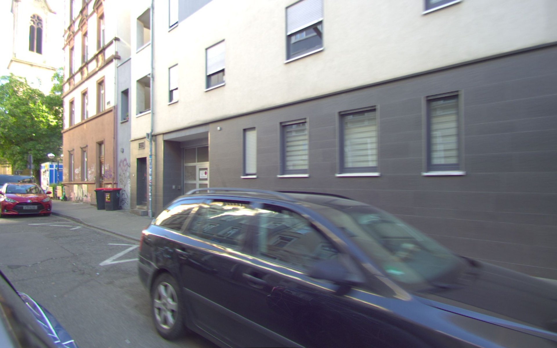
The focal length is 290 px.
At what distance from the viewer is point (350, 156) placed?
6.50 meters

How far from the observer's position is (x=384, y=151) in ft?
18.4

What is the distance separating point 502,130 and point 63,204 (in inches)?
918

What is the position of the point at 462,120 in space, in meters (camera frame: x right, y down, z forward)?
(3.19, -0.86, 4.89)

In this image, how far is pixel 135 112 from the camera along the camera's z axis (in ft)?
43.8

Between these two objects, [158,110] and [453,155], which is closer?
[453,155]

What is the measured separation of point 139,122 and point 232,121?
21.3 ft

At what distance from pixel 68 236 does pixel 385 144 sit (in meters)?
8.77

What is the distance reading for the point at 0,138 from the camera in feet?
95.0

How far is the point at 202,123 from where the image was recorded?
31.9 ft

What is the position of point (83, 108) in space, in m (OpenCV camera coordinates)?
(-12.49, -4.09, 18.97)

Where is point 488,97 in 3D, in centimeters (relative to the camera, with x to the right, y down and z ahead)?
(337, -116, 457)

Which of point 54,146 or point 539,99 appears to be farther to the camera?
point 54,146

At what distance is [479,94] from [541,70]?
762mm

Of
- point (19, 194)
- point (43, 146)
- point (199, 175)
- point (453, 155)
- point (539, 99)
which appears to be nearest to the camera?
point (539, 99)

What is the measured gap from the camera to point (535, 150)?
4.19m

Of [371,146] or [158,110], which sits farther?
[158,110]

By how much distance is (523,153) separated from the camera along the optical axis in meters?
4.30

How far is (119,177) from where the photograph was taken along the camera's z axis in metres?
14.8

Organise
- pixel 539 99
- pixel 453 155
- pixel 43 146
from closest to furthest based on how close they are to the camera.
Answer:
pixel 539 99 → pixel 453 155 → pixel 43 146

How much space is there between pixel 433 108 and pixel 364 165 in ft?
5.62

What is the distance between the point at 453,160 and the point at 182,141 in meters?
9.74

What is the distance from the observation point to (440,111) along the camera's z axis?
5.21 m
